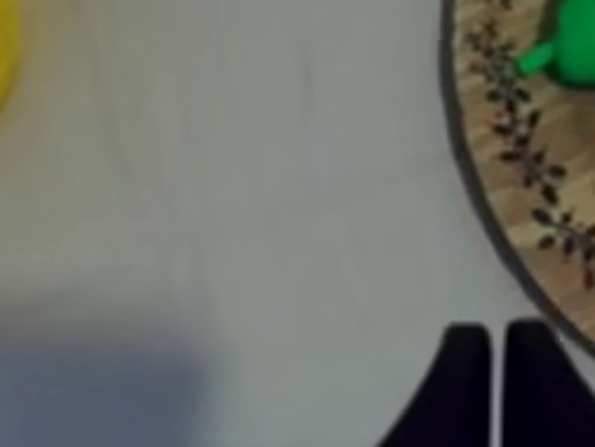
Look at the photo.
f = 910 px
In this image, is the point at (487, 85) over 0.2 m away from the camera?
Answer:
Yes.
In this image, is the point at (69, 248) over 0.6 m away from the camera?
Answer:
No.
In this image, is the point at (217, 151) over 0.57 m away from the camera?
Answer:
No.
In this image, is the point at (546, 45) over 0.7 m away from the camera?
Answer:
No.
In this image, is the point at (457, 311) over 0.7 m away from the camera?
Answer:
No.
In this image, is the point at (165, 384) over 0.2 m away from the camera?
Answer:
Yes.
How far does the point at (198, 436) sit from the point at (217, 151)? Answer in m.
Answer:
Approximately 0.118 m.
